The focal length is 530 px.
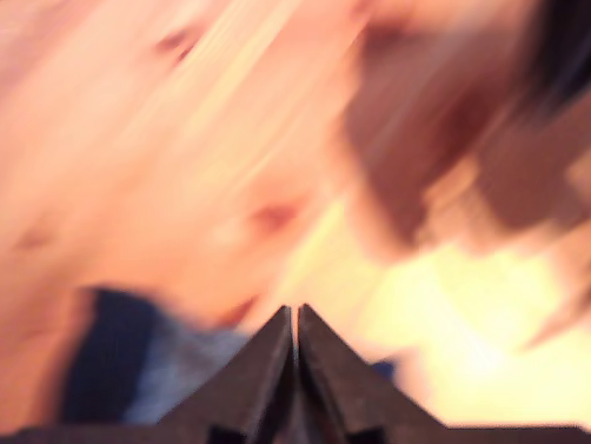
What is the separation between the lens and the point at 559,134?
265 mm

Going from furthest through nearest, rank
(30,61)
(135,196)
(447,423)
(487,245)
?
1. (30,61)
2. (135,196)
3. (487,245)
4. (447,423)

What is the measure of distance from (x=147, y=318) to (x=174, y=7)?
216 millimetres

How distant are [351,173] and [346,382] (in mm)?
196

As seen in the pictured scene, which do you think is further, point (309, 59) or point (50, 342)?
point (309, 59)

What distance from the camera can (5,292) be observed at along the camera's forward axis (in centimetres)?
29.4

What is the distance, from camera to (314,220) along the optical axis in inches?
10.77

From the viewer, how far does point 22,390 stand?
268 millimetres

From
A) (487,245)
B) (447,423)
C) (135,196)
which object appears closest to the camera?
(447,423)

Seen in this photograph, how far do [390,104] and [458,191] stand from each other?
6.3 centimetres

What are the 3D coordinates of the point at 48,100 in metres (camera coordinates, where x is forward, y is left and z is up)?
(0.351, 0.164, 0.081)

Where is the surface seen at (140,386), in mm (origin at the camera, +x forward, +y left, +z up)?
(256, 74, -79)

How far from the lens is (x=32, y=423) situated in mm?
259

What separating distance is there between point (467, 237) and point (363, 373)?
0.17 meters

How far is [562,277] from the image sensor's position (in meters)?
0.24

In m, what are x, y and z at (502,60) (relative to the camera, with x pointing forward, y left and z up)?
(0.288, -0.111, 0.087)

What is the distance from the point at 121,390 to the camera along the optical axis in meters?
0.26

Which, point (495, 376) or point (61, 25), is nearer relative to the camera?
point (495, 376)

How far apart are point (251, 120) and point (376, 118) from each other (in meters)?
0.07

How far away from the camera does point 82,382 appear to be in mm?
263

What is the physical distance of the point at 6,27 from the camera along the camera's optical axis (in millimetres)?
393

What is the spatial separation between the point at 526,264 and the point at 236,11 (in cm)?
23.5

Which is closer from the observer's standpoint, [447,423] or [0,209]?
[447,423]
